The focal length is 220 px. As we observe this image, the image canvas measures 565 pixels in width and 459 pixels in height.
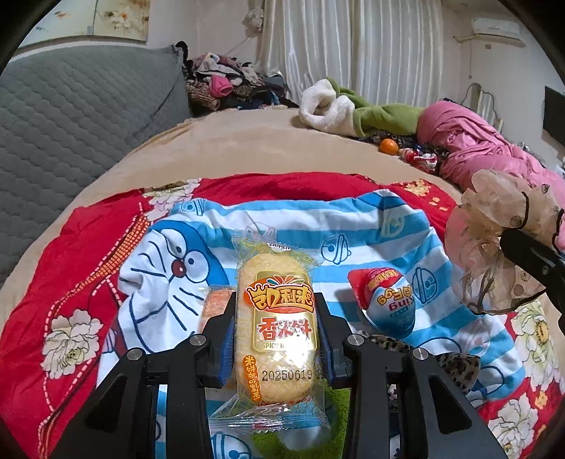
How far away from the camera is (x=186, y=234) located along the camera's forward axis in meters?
0.210

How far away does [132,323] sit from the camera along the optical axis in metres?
0.127

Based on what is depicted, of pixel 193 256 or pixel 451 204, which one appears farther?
pixel 451 204

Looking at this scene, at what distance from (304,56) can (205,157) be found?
2077mm

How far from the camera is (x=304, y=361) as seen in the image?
0.080 metres

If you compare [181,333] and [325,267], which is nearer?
[181,333]

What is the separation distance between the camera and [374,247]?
24.2 centimetres

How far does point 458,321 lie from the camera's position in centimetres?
14.4

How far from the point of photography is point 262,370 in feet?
0.246

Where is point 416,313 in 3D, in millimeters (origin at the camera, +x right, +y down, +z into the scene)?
(140, 72, 182)

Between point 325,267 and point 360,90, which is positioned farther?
point 360,90

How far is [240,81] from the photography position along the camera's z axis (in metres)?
1.308

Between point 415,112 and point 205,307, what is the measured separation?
0.832 meters

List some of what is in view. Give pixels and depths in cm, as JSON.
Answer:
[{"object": "blue striped cloth", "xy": [318, 226], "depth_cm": 22.8}, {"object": "egg toy", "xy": [387, 300], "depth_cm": 15.2}]

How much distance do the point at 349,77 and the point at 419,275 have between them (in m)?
2.451

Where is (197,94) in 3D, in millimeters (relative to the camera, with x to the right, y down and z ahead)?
(-551, -1005, 1160)

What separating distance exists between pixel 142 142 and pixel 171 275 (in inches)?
35.05

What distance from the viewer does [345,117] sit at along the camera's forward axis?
68.2 centimetres
